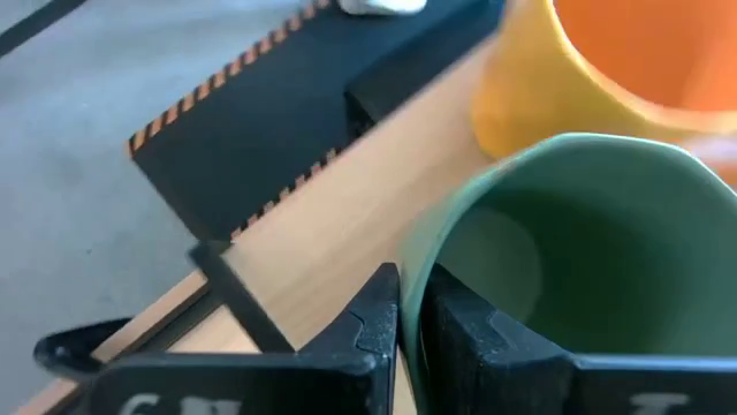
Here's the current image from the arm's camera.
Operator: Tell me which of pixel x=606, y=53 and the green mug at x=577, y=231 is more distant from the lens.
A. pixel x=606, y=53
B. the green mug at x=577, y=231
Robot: A
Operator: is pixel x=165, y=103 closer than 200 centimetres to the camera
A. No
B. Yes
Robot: B
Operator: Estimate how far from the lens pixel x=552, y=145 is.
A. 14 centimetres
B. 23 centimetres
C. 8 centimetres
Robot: C
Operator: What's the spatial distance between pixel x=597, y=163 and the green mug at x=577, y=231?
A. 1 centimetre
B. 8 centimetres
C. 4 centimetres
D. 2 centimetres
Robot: C
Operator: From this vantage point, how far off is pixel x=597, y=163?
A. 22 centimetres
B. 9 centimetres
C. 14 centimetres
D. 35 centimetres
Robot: B
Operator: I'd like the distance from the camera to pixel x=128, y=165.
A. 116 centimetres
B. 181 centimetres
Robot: A
